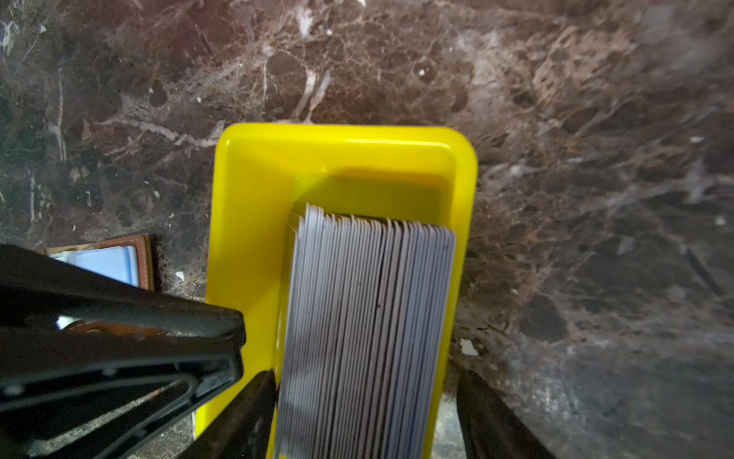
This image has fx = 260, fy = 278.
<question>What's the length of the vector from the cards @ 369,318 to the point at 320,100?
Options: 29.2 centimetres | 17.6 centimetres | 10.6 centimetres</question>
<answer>10.6 centimetres</answer>
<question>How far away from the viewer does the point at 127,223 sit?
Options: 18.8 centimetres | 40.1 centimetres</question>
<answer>18.8 centimetres</answer>
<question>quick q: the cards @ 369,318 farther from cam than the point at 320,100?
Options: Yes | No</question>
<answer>No</answer>
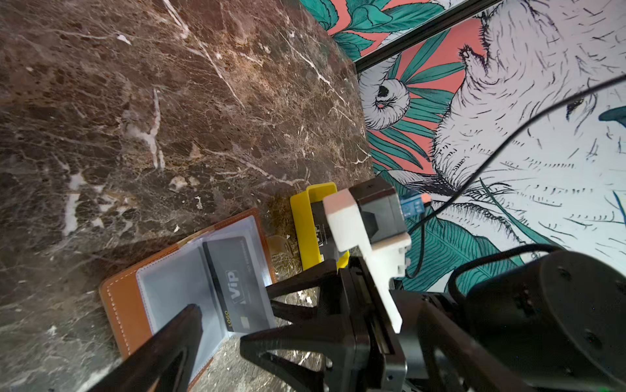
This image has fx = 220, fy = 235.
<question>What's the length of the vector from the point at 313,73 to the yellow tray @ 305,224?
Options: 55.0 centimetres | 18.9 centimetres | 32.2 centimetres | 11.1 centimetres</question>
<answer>32.2 centimetres</answer>
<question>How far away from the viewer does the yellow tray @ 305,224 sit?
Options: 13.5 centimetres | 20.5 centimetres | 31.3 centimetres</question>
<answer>31.3 centimetres</answer>
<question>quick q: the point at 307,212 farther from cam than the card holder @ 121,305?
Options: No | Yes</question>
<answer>Yes</answer>
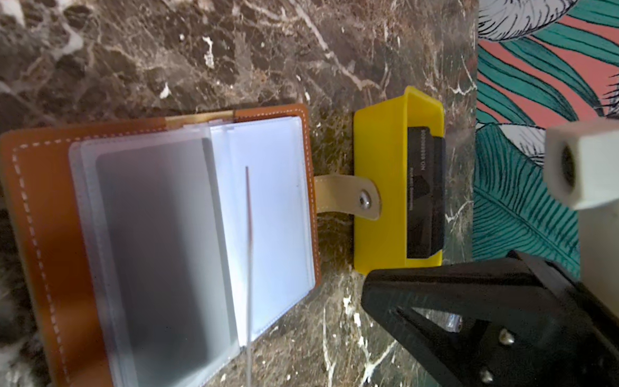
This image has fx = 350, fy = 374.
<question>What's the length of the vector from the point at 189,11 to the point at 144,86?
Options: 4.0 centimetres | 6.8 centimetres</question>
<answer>4.0 centimetres</answer>
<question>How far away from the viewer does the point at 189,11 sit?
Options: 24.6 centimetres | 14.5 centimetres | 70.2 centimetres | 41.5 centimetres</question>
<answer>14.5 centimetres</answer>
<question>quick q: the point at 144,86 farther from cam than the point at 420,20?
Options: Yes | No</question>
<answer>No</answer>
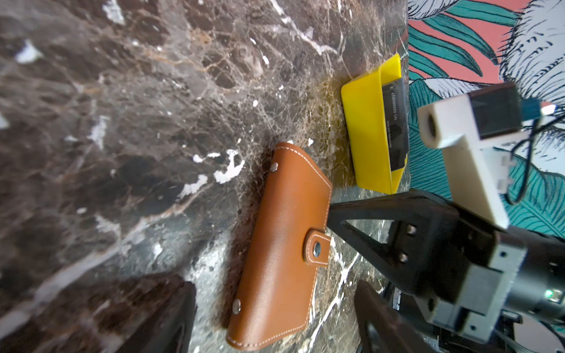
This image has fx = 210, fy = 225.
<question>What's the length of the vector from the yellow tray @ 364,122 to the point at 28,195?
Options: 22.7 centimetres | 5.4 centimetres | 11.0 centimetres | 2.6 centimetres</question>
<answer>22.7 centimetres</answer>
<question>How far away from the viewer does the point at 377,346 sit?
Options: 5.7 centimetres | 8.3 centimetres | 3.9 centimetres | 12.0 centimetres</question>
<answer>8.3 centimetres</answer>
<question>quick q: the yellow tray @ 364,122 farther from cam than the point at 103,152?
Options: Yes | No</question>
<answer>Yes</answer>
